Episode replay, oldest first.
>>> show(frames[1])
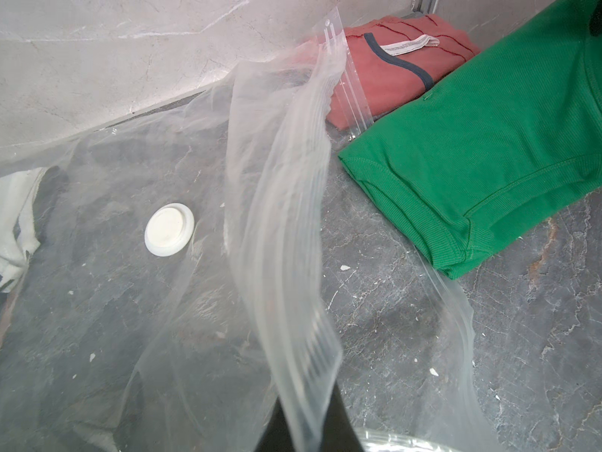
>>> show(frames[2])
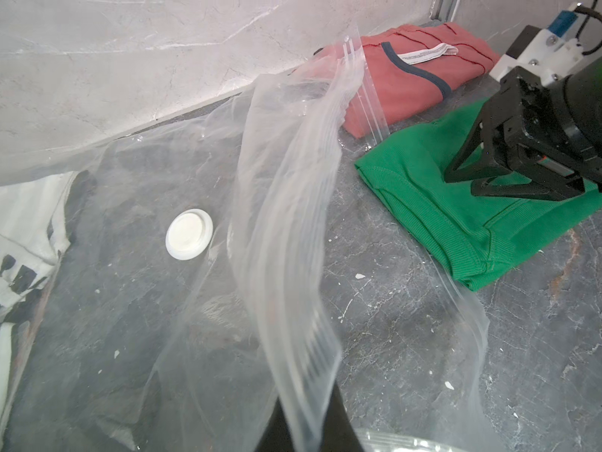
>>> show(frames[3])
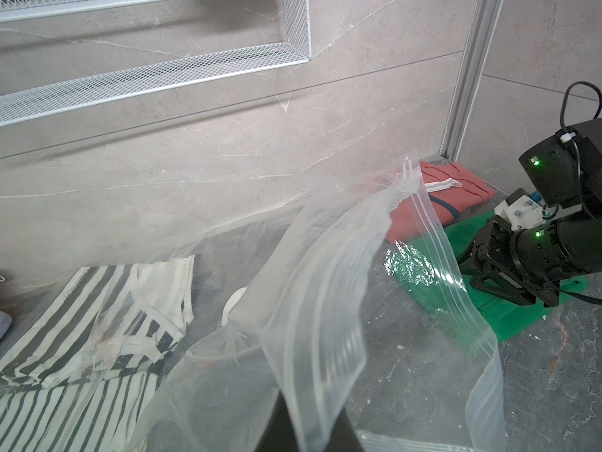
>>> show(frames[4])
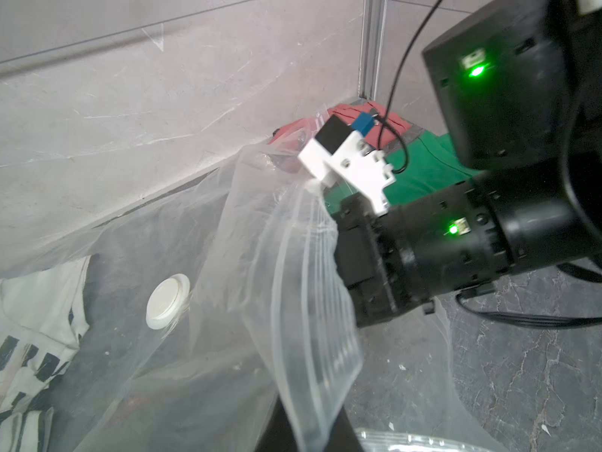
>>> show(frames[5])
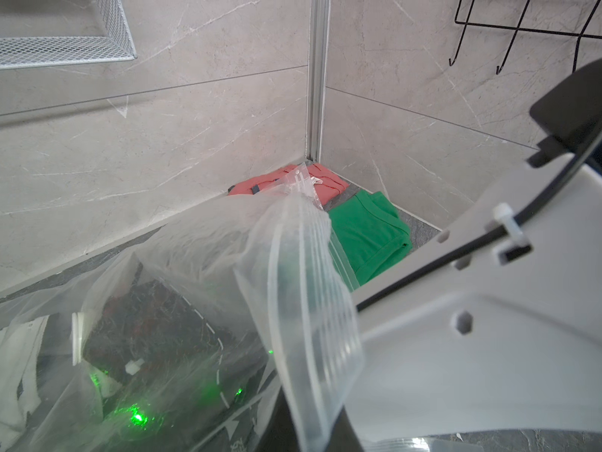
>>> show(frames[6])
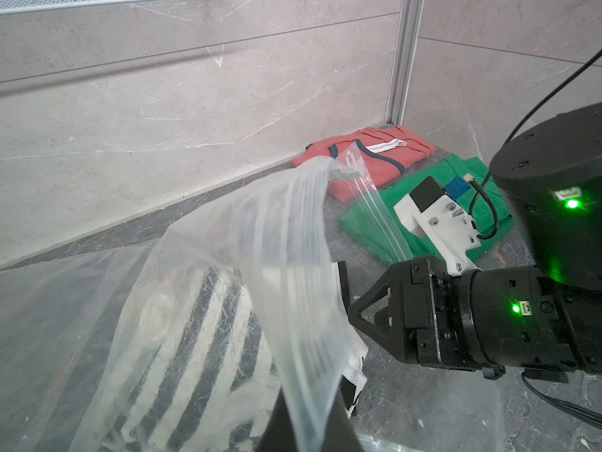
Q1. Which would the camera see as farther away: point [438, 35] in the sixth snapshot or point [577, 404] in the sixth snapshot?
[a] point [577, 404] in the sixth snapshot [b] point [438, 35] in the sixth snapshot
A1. b

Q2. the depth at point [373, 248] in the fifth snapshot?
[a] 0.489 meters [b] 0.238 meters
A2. a

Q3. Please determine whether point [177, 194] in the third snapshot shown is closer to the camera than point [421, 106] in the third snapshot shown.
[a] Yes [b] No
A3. a

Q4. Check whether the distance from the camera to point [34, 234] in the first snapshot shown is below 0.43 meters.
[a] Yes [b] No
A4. a

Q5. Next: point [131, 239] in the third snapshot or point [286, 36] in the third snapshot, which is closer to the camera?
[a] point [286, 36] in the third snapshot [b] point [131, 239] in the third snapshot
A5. a

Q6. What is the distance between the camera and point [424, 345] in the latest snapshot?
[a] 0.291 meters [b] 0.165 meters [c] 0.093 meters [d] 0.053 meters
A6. b

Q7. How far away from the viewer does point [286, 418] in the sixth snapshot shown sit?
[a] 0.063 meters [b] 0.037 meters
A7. a

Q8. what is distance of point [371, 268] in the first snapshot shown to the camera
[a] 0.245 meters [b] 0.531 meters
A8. a

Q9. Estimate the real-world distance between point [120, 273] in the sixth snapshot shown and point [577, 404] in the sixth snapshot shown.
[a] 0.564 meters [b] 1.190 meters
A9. a

